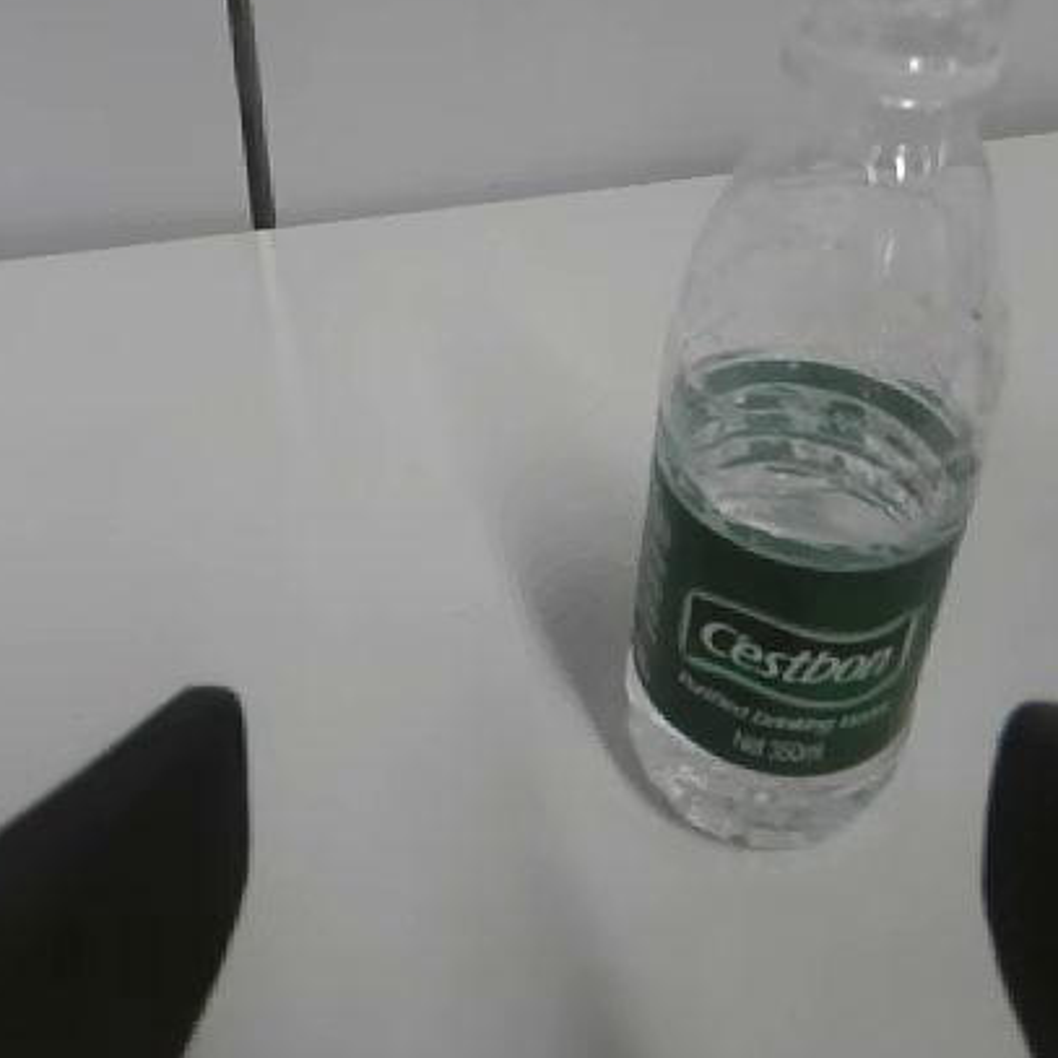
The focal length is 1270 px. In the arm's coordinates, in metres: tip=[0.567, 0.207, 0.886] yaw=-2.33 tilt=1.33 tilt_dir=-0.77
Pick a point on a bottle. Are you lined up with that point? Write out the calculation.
Bottle: pixel (835, 339)
Going straight down, the gripper lands: below the image
Gap right in the image ≈ 0.034 m
Gap up in the image ≈ 0.096 m
Image right, in the arm's axes = (cos(yaw), sin(yaw)) = (cos(-2.33), sin(-2.33)) = (-0.688, -0.725)
Image up, in the arm's axes = (-sin(yaw), cos(yaw)) = (0.725, -0.688)
Move = gap right · image right + gap up · image up = 0.034 · (-0.688, -0.725) + 0.096 · (0.725, -0.688) = (0.046, -0.091) m
New position = tip + move = (0.567, 0.207) + (0.046, -0.091) = (0.613, 0.116) m
Length of the move = √(0.046² + (-0.091)²) = 0.102 m
Lined up (within 0.02 m)? 0.102 ≥ 0.02, so no
